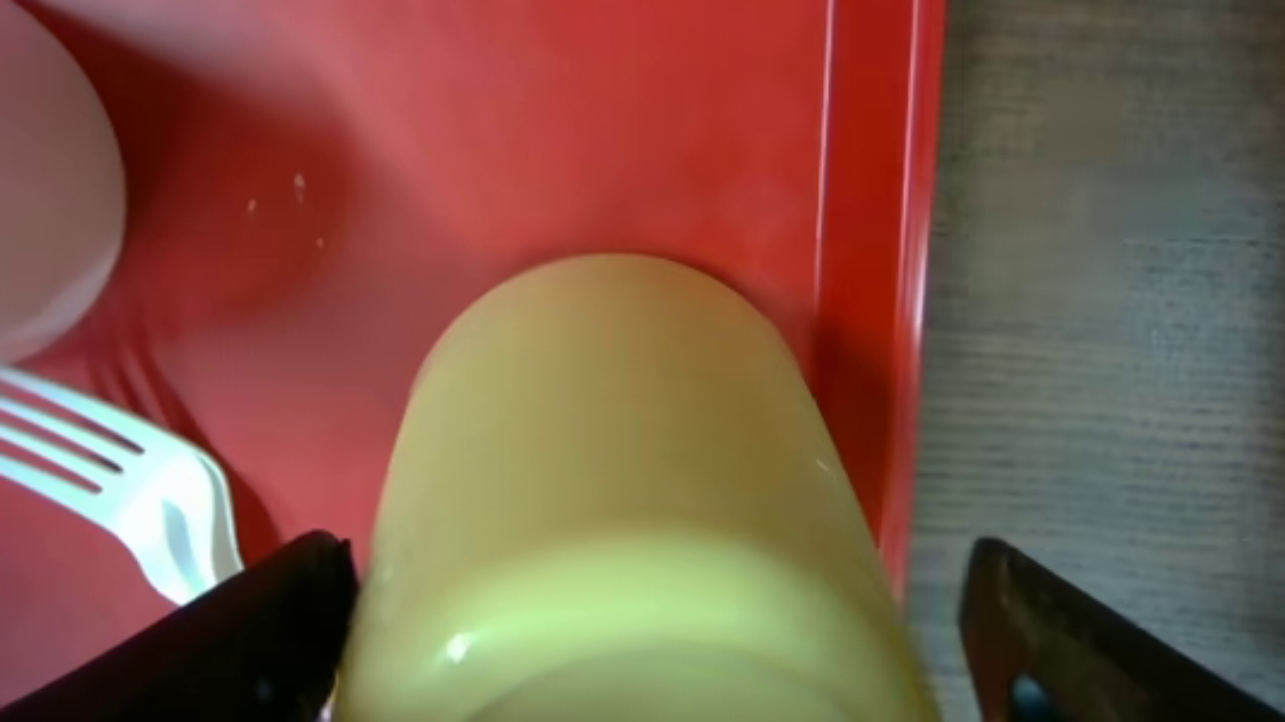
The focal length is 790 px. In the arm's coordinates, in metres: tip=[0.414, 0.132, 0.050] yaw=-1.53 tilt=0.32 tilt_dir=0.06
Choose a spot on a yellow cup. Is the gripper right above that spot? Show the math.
Yellow cup: at (624, 575)
Where the gripper would land: (650, 572)
Error right in the picture ≈ -0.003 m
Error up in the picture ≈ 0.011 m
Picture right, in the arm's axes = (cos(yaw), sin(yaw)) = (cos(-1.53), sin(-1.53)) = (0.041, -0.999)
Picture up, in the arm's axes = (-sin(yaw), cos(yaw)) = (0.999, 0.041)
Move = error right · picture right + error up · picture up = -0.003 · (0.041, -0.999) + 0.011 · (0.999, 0.041) = (0.011, 0.003) m
Target = tip + move = (0.414, 0.132) + (0.011, 0.003) = (0.425, 0.135) m
Length of the move = √(0.011² + 0.003²) = 0.011 m
Lined up (within 0.02 m)? 0.011 < 0.02, so yes
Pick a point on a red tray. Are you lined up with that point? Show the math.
Red tray: at (462, 66)
Where the gripper would land: (650, 572)
Error right in the picture ≈ -0.036 m
Error up in the picture ≈ 0.070 m
Picture right, in the arm's axes = (cos(yaw), sin(yaw)) = (cos(-1.53), sin(-1.53)) = (0.041, -0.999)
Picture up, in the arm's axes = (-sin(yaw), cos(yaw)) = (0.999, 0.041)
Move = error right · picture right + error up · picture up = -0.036 · (0.041, -0.999) + 0.070 · (0.999, 0.041) = (0.068, 0.039) m
Target = tip + move = (0.414, 0.132) + (0.068, 0.039) = (0.482, 0.171) m
Length of the move = √(0.068² + 0.039²) = 0.078 m
Lined up (within 0.02 m)? 0.078 ≥ 0.02, so no
